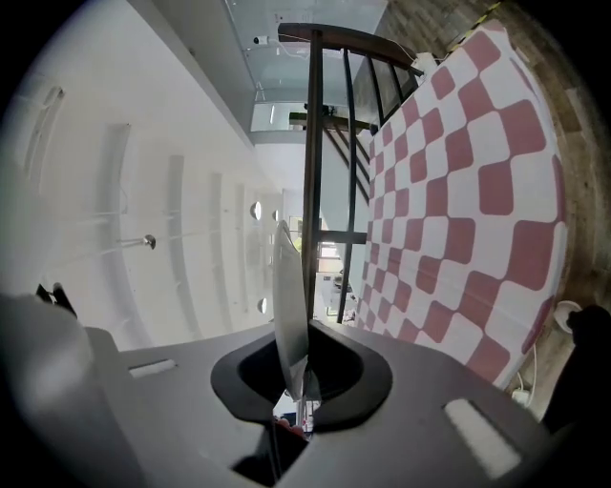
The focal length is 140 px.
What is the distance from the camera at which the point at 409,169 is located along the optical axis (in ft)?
1.088

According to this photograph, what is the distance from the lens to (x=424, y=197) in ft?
0.950

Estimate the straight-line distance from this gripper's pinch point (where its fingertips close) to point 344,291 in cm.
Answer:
70.1

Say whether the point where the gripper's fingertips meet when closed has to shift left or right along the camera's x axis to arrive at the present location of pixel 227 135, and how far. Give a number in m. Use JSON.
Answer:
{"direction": "left", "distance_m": 1.367}

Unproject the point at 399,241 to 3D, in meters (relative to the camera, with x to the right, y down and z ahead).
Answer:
(0.282, -0.018, 0.394)

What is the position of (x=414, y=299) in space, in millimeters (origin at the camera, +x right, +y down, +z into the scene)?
(283, 136, 314)

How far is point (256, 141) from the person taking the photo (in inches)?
108.87

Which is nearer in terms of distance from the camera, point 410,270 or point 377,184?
point 410,270

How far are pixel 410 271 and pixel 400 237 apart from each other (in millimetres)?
106

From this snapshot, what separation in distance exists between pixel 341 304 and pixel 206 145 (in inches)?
132.82

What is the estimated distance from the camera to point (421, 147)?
0.885 feet

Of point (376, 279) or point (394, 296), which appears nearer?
point (394, 296)

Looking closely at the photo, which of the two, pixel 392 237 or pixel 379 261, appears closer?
pixel 392 237

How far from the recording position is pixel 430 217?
0.275m

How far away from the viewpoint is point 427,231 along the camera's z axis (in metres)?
0.285

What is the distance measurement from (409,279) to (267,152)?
3.812m

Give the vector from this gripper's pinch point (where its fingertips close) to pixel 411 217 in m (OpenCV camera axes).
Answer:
(0.294, -0.134, 0.232)

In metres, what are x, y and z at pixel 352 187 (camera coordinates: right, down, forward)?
(0.231, -0.300, 0.671)

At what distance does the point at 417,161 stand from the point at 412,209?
0.131 metres

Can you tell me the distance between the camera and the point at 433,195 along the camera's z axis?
0.259 m

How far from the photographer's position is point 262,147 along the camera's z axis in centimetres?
285.5

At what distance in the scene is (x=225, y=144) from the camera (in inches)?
87.92

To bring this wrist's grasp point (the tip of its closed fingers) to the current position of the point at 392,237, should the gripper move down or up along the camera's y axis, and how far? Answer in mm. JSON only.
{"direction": "up", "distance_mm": 85}

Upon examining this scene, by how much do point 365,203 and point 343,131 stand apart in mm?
1300

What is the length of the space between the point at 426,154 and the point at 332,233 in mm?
492

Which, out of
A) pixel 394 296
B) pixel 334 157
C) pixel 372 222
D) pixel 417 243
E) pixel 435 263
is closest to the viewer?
pixel 435 263

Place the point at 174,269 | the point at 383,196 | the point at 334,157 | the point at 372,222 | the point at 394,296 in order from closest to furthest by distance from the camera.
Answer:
the point at 394,296
the point at 383,196
the point at 372,222
the point at 334,157
the point at 174,269
